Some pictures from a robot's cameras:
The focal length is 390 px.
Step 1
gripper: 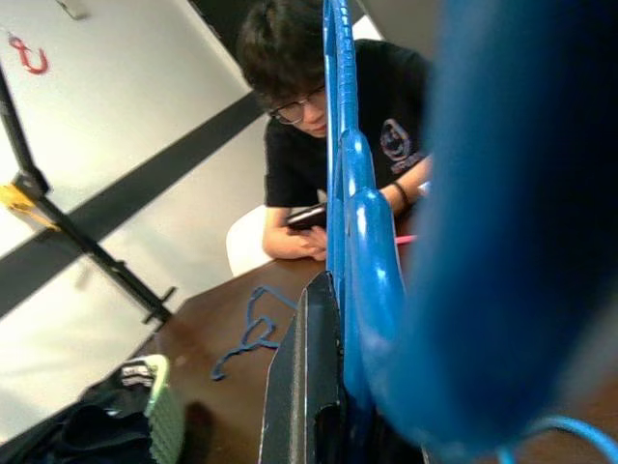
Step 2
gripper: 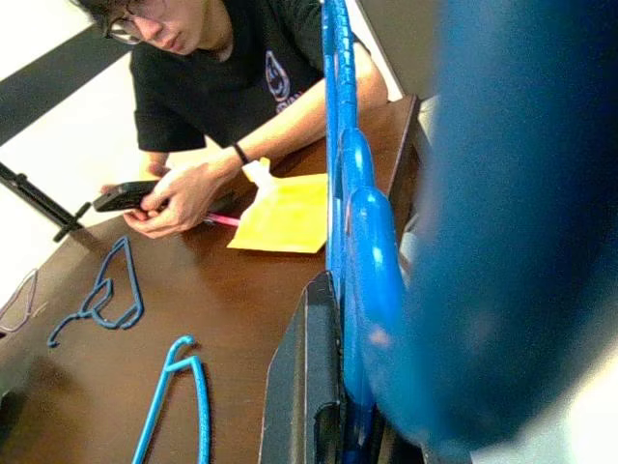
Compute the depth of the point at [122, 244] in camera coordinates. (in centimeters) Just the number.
75.3
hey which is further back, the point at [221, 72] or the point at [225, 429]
point at [221, 72]
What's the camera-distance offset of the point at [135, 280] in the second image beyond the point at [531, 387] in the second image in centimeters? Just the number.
50.6
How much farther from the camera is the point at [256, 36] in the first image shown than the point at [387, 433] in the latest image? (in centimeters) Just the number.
57.2
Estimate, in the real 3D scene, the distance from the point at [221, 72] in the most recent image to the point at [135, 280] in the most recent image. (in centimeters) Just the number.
38.8
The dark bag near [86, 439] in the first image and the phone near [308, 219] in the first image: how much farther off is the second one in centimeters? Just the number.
21.4
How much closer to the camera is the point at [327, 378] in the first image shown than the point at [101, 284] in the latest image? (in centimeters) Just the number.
57.6
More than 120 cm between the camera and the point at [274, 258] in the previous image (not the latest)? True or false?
false
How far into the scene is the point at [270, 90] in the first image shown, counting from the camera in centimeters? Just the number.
66.7
